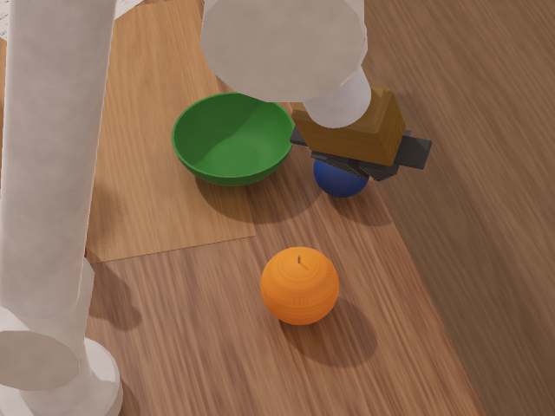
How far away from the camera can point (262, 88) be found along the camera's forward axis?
711 mm

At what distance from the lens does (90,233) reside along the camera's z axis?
1.356 m

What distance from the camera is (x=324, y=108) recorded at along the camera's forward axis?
0.804m

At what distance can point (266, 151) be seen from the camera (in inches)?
56.34

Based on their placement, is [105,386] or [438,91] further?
[438,91]

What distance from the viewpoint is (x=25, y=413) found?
1.153 metres

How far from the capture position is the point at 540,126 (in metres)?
2.711

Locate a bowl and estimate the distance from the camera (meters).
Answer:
[232, 139], 1.448 meters

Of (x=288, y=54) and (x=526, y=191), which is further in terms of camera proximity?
(x=526, y=191)

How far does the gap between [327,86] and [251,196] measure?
68.6 centimetres

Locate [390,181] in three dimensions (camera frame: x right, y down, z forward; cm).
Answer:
(25.1, -5.9, 260.6)

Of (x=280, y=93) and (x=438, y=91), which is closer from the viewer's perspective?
(x=280, y=93)

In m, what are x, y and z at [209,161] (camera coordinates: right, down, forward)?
(-0.083, -0.056, 1.423)

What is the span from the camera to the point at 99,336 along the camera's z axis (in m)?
1.257

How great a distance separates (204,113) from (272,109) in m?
0.085

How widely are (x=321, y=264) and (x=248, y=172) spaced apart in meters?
0.227

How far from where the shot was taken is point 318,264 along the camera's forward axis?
122.0 centimetres

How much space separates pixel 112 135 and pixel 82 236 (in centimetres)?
49.3
